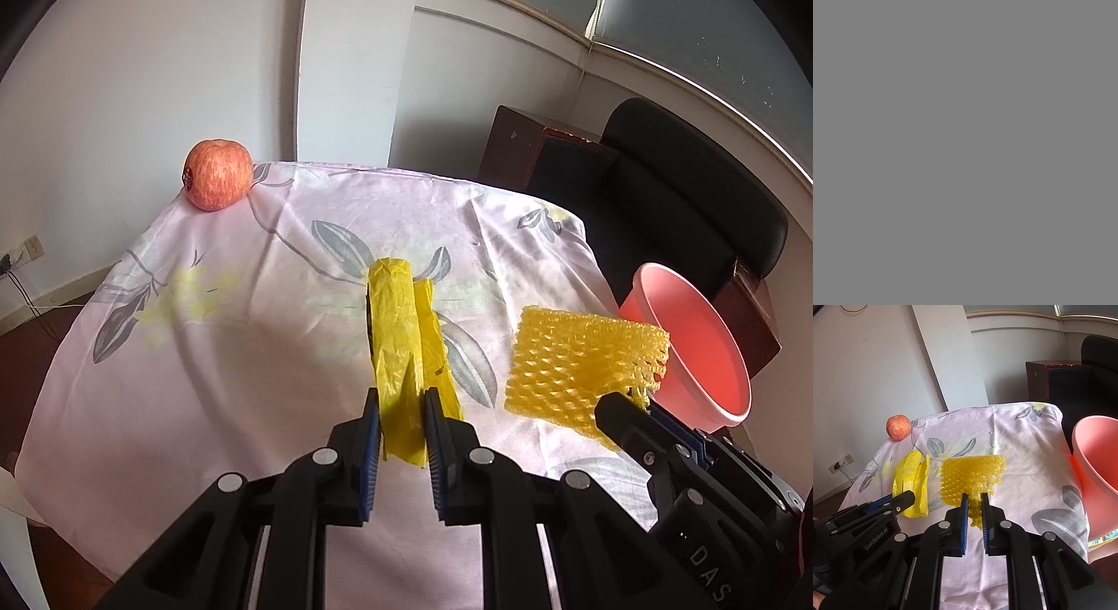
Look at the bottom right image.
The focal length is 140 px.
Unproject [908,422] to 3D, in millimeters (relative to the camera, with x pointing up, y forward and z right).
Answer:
(106, 413, -175)

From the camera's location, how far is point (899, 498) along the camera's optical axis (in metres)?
0.140

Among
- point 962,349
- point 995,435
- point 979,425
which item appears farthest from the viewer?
point 962,349

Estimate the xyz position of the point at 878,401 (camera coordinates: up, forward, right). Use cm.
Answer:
(40.4, 85.9, -64.6)

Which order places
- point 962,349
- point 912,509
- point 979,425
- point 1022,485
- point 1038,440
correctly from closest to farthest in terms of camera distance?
point 912,509, point 1022,485, point 1038,440, point 979,425, point 962,349

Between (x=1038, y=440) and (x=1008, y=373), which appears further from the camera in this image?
(x=1008, y=373)

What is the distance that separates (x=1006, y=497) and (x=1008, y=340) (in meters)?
1.206

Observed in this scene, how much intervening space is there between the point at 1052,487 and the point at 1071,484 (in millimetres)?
30

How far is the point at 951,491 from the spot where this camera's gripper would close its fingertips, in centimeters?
2.4

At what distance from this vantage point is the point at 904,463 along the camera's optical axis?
0.189 meters

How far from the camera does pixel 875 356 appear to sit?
0.647 metres

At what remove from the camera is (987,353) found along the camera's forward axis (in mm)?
894

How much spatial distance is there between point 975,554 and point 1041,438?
22.8cm

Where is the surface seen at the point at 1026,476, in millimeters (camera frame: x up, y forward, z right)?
(-29, 207, 93)

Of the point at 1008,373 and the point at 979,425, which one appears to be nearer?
the point at 979,425

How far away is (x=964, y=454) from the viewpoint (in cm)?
28.9

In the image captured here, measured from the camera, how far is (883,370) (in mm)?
735

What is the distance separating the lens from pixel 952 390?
2.744 ft

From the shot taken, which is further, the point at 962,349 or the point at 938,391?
the point at 938,391

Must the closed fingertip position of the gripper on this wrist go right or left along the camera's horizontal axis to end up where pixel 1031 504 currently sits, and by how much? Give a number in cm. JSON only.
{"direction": "right", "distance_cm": 7.9}

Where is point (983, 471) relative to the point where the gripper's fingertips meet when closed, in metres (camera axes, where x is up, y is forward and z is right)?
(0.025, 0.009, 0.008)

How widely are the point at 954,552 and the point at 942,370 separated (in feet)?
2.925

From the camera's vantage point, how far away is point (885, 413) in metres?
0.932

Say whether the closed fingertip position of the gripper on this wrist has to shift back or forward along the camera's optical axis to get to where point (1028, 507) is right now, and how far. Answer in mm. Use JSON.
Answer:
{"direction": "forward", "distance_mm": 40}

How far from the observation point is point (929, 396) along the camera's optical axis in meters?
0.930

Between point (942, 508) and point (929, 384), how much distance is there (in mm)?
906

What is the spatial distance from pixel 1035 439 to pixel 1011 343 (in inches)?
42.95
